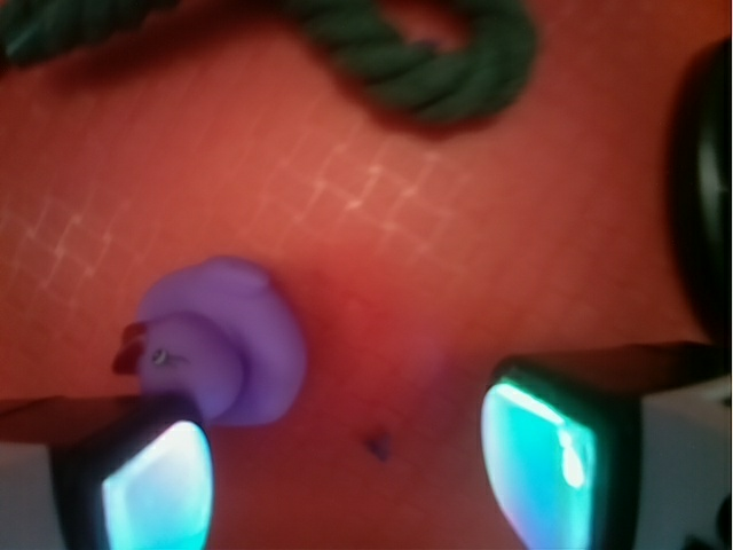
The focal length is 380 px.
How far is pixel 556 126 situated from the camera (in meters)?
0.08

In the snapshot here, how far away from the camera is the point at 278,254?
7.8 cm

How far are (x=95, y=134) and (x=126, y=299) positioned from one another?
1.42 inches

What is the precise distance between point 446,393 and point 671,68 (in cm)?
8.9

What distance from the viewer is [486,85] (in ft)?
0.23

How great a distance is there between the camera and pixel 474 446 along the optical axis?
0.08 metres

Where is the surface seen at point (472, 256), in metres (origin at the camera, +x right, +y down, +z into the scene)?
(0.026, -0.005, 0.078)

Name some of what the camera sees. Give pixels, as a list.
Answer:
- tiny purple duck [228,345]

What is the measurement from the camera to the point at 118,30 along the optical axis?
0.07m

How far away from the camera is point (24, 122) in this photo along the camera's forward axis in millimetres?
77

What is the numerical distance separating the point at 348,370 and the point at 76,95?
84 mm

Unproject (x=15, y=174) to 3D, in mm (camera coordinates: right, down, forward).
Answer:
(-74, -24, 78)

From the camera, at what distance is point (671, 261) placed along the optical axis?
0.08 m

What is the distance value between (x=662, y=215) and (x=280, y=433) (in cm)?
9.6

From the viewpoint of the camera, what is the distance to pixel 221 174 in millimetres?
78
